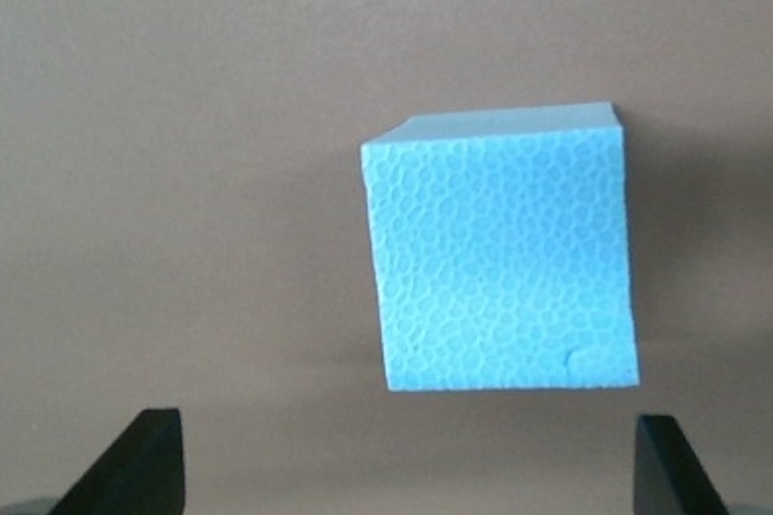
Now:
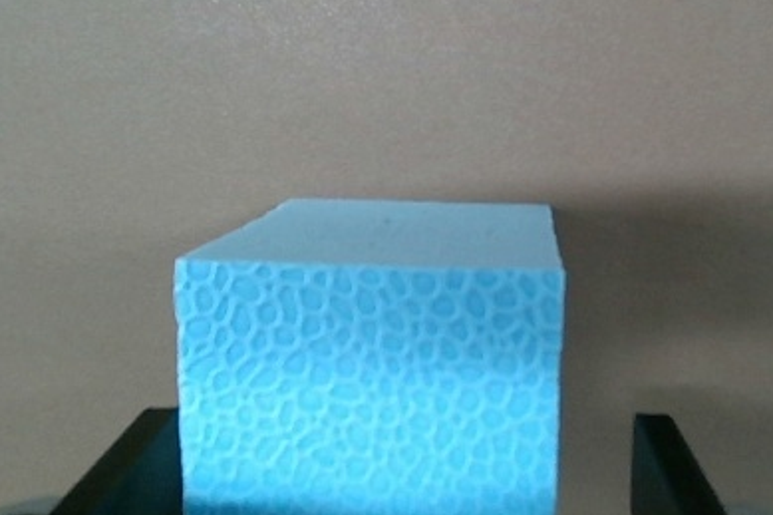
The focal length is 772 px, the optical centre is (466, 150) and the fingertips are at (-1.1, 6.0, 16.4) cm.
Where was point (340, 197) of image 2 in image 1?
[452, 112]
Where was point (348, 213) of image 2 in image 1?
[463, 118]
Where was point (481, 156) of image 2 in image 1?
[556, 68]
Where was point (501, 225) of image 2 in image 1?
[577, 115]
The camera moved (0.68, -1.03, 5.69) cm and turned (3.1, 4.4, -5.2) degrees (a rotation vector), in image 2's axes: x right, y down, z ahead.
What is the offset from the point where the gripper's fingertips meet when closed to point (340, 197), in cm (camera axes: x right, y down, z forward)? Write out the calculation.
Same point in image 1: (452, 112)
Lens distortion: small
Without the rotation = (452, 112) rotated by (-3.1, -4.4, 5.2) degrees = (394, 150)
Disparity in x = 394 − 340 = 54 px
Pixels from centre = 394 − 466 = -72 px
Depth = (focal length × move right − pixels from centre × move ahead) ÷ disparity = (772 × 0.68 − (-72) × 5.69) ÷ 54 = (524.96 − (-409.68)) ÷ 54 = 934.64 ÷ 54 = 17.3 cm
Right of the camera = (x − centre x) × depth ÷ focal length = (340 − 466) × 17.3 ÷ 772 = -2.8 cm
Down from the camera = (y − centre y) × depth ÷ focal length = (197 − 150) × 17.3 ÷ 772 = 1.1 cm
Offset = (right, down, depth) − fingertips = (-2.8, 1.1, 17.3) − (-1.1, 6.0, 16.4) = (-1.7, -4.9, 0.9) cm
Between the fingers? no
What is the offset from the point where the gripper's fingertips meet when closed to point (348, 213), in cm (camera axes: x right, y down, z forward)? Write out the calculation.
Same point in image 1: (463, 118)
Lens distortion: small
Without the rotation = (463, 118) rotated by (-3.1, -4.4, 5.2) degrees = (405, 157)
Disparity in x = 405 − 348 = 57 px
Pixels from centre = 405 − 466 = -61 px
Depth = (focal length × move right − pixels from centre × move ahead) ÷ disparity = (772 × 0.68 − (-61) × 5.69) ÷ 57 = (524.96 − (-347.09)) ÷ 57 = 872.05 ÷ 57 = 15.3 cm
Right of the camera = (x − centre x) × depth ÷ focal length = (348 − 466) × 15.3 ÷ 772 = -2.3 cm
Down from the camera = (y − centre y) × depth ÷ focal length = (213 − 150) × 15.3 ÷ 772 = 1.2 cm
Offset = (right, down, depth) − fingertips = (-2.3, 1.2, 15.3) − (-1.1, 6.0, 16.4) = (-1.2, -4.8, -1.1) cm
Between the fingers? no
